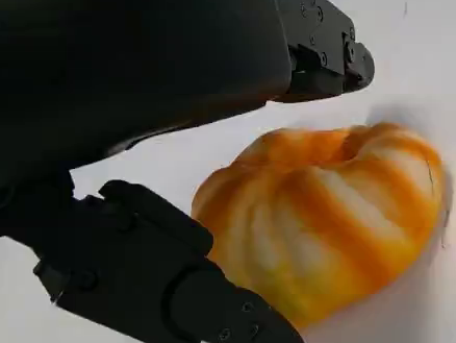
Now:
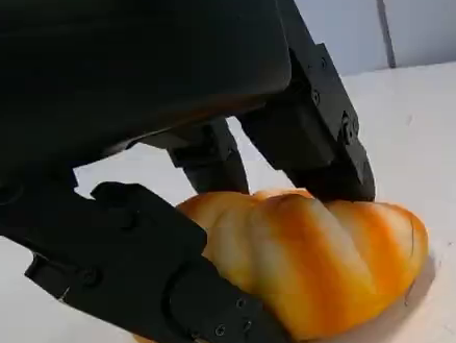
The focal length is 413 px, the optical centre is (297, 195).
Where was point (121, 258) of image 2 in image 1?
on the gripper
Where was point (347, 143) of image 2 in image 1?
moved
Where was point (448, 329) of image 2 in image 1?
out of view
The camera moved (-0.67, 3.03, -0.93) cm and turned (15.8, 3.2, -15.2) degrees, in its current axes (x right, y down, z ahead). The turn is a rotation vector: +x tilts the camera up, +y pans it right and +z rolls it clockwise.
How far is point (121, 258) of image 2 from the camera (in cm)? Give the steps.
Match in image 1: it moves with the camera, so can't triangulate
Depth ~ 8.5 cm
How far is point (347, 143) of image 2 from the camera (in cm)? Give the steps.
Match in image 1: it moved, so can't triangulate
Depth ~ 14.0 cm
